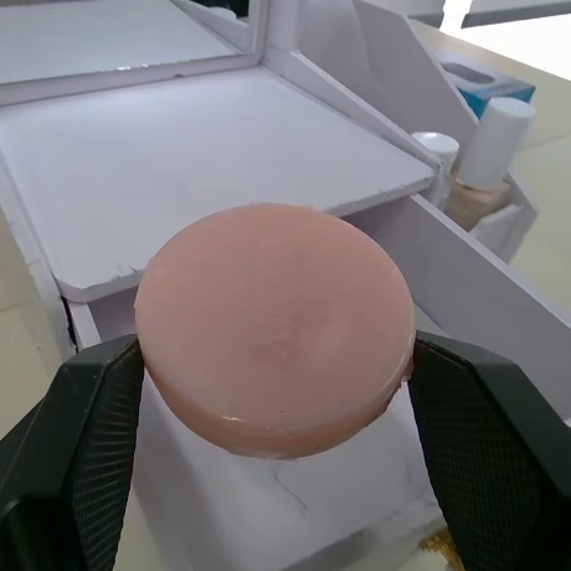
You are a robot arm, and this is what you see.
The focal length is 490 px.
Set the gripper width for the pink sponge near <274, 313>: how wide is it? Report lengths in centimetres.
5.2 centimetres or so.
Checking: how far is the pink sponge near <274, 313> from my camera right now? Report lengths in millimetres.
The depth is 94 millimetres.
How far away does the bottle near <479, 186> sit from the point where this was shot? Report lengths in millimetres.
About 269 millimetres.
